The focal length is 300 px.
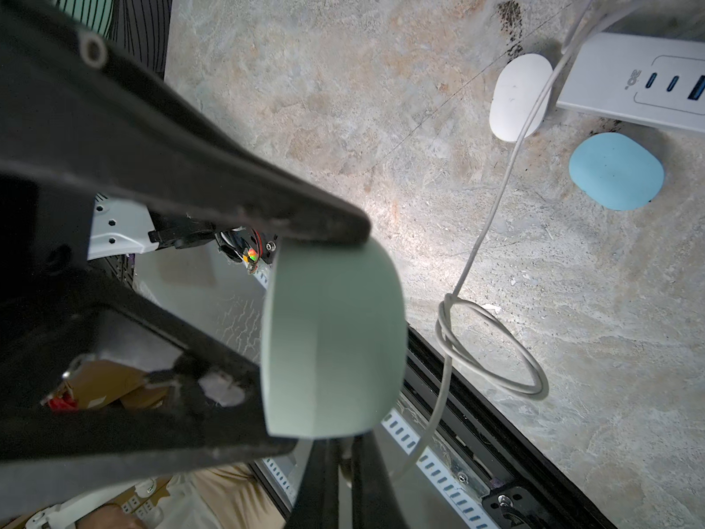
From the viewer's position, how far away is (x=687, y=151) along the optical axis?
221mm

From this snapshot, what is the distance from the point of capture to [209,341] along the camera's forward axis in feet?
0.260

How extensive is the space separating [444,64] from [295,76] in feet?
0.606

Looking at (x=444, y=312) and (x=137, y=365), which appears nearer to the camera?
(x=137, y=365)

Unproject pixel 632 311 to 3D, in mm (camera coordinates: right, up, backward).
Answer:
(235, -37, -261)

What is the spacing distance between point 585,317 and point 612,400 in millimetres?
78

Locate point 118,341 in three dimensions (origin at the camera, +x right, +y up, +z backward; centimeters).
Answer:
(-6.8, -2.1, -8.3)

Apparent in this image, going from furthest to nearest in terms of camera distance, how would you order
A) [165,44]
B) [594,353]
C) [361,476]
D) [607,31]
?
[165,44]
[594,353]
[607,31]
[361,476]

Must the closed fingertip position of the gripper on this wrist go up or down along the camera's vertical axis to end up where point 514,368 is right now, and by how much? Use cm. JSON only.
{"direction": "down", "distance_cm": 5.2}

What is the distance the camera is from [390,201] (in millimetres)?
344

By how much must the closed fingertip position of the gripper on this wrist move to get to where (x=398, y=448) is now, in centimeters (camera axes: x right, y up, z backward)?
(6.8, -19.2, -32.8)

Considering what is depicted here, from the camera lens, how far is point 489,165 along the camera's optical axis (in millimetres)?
284

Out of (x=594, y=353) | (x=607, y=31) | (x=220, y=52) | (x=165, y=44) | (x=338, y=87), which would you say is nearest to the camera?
(x=607, y=31)

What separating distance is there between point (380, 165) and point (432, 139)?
0.063 metres

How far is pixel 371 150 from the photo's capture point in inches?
13.40

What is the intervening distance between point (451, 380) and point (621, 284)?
7.44 inches

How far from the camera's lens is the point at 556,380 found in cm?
30.5

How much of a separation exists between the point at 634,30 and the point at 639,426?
304 millimetres

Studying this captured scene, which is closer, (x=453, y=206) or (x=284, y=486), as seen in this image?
(x=453, y=206)

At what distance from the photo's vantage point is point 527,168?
27.0cm

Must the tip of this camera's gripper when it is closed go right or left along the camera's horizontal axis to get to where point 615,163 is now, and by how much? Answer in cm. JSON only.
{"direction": "right", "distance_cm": 19.2}

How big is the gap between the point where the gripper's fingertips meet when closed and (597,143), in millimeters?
260

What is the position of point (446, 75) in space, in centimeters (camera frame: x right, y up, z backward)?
(8.8, 16.6, -28.3)

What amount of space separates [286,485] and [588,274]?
2.196 feet

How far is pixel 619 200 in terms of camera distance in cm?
22.6

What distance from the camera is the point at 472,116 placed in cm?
28.2
